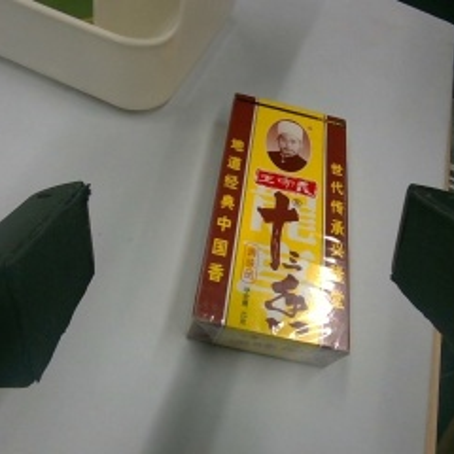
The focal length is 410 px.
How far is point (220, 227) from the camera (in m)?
0.162
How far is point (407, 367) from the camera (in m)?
0.171
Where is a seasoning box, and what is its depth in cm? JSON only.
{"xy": [271, 297], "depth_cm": 15.1}
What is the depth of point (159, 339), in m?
0.158
